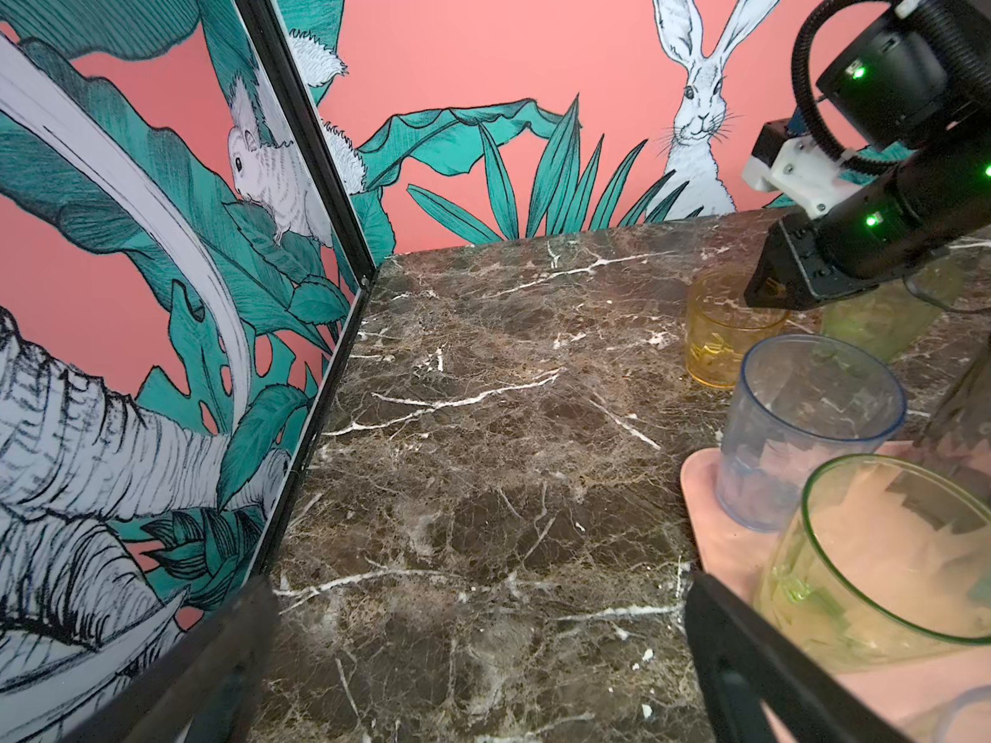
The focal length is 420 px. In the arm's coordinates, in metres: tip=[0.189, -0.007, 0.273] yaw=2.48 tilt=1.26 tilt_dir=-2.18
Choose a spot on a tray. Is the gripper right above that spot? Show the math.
Tray: at (903, 690)
Where the gripper would land: (535, 740)
Gap right in the image ≈ 0.234 m
Gap up in the image ≈ 0.016 m
Image right, in the arm's axes = (cos(yaw), sin(yaw)) = (cos(2.48), sin(2.48)) = (-0.789, 0.614)
Image up, in the arm's axes = (-sin(yaw), cos(yaw)) = (-0.614, -0.789)
Move = gap right * image right + gap up * image up = 0.234 * (-0.789, 0.614) + 0.016 * (-0.614, -0.789) = (-0.194, 0.131) m
New position = tip + move = (0.189, -0.007) + (-0.194, 0.131) = (-0.005, 0.124) m
Distance to move = sqrt((-0.194)^2 + 0.131^2) = 0.234 m
Lined up (within 0.02 m)? 0.234 >= 0.02, so no
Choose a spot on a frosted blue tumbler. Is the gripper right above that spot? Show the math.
Frosted blue tumbler: at (820, 385)
Where the gripper would land: (535, 740)
Gap right in the image ≈ 0.219 m
Gap up in the image ≈ 0.157 m
Image right, in the arm's axes = (cos(yaw), sin(yaw)) = (cos(2.48), sin(2.48)) = (-0.789, 0.614)
Image up, in the arm's axes = (-sin(yaw), cos(yaw)) = (-0.614, -0.789)
Move = gap right * image right + gap up * image up = 0.219 * (-0.789, 0.614) + 0.157 * (-0.614, -0.789) = (-0.269, 0.011) m
New position = tip + move = (0.189, -0.007) + (-0.269, 0.011) = (-0.080, 0.004) m
Distance to move = sqrt((-0.269)^2 + 0.011^2) = 0.269 m
Lined up (within 0.02 m)? 0.269 >= 0.02, so no
